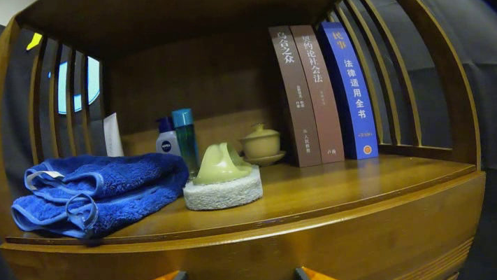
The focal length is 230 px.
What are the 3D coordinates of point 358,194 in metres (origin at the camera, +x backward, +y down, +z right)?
(-0.156, 0.044, 0.085)

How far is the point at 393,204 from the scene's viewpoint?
13.1 cm

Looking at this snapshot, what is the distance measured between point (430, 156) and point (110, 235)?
1.203 ft

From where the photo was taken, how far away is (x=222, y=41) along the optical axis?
507 millimetres

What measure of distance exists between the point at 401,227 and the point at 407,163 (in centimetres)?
14.2

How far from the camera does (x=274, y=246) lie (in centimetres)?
12.0

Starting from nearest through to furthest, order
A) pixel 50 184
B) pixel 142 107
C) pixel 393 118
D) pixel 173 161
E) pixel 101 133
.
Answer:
pixel 50 184, pixel 173 161, pixel 393 118, pixel 101 133, pixel 142 107

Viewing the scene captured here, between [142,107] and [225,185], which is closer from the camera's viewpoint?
[225,185]

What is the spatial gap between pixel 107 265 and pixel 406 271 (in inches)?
9.10

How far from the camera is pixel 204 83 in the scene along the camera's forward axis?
0.499 m

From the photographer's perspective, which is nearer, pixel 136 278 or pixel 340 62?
pixel 136 278

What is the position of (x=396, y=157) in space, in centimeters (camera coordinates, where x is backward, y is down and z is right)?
(-27.9, 1.8, 21.2)

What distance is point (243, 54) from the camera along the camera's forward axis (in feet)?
1.666

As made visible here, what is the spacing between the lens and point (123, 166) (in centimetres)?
20.6

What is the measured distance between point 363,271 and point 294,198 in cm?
8.7

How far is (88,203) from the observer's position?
0.483ft

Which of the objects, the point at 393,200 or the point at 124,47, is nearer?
the point at 393,200

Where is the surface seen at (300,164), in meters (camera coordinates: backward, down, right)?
(-0.335, 0.039, 0.077)

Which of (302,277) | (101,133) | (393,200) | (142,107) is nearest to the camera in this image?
(302,277)

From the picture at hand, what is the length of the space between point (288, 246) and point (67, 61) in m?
0.503

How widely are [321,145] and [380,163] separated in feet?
0.325

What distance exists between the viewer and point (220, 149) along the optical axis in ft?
0.707

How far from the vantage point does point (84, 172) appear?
0.183 meters
